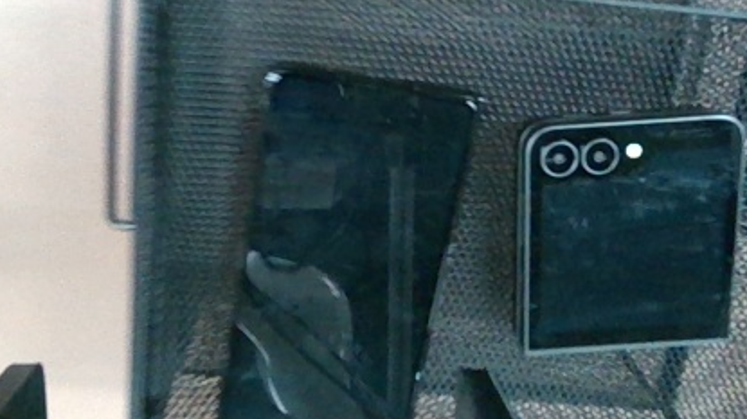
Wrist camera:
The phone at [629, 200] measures 7.2 cm across.
